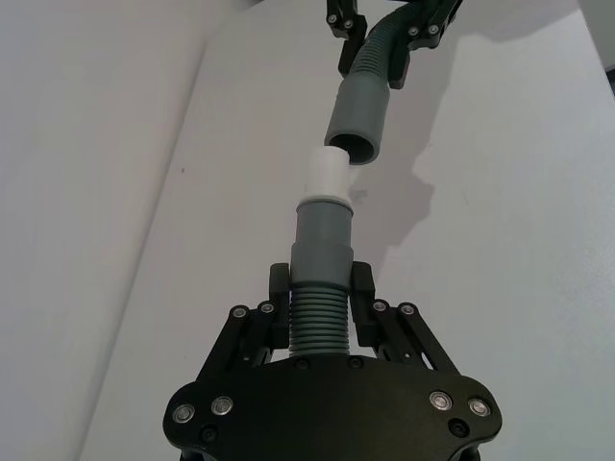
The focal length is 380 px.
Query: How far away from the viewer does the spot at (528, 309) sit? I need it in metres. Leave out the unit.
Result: 0.254
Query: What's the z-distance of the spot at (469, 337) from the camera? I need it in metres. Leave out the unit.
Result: 0.263
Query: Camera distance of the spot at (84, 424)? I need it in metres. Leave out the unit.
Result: 0.384
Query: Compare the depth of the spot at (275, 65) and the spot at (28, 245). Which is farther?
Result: spot at (275, 65)
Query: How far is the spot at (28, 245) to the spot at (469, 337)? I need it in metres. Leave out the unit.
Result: 0.416
